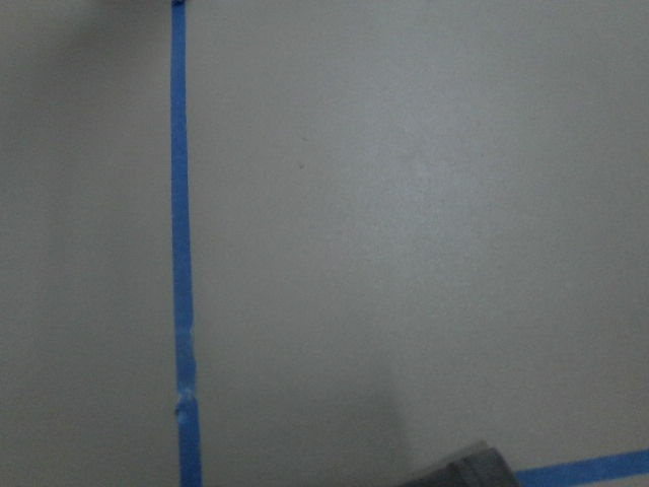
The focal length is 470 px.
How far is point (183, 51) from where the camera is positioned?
1.080ft

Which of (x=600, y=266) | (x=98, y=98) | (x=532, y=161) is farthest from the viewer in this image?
(x=98, y=98)

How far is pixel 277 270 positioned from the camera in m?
0.259

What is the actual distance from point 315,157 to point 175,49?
135 millimetres

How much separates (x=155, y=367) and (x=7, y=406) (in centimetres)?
7.2

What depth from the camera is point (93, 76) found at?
320 mm

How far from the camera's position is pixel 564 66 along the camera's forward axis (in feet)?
1.057

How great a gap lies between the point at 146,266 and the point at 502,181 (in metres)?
0.214

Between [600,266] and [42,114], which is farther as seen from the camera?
[42,114]

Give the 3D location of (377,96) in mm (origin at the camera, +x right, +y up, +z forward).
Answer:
(34, 96, 311)

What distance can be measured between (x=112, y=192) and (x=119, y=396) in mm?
120

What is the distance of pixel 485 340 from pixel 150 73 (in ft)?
0.896

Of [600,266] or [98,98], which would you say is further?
[98,98]

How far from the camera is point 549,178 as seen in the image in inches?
11.19

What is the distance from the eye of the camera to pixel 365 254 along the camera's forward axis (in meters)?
0.263

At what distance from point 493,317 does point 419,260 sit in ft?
0.160

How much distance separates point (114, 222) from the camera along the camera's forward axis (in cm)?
27.2

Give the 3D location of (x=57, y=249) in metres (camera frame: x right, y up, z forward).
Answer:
(-0.152, -0.004, 0.264)

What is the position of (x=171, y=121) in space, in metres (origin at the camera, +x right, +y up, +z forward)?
(-0.100, 0.078, 0.303)

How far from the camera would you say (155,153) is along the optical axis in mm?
293

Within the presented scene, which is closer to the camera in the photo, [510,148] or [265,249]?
[265,249]

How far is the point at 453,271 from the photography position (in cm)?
25.9

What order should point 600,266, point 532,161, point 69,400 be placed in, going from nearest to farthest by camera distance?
point 69,400
point 600,266
point 532,161
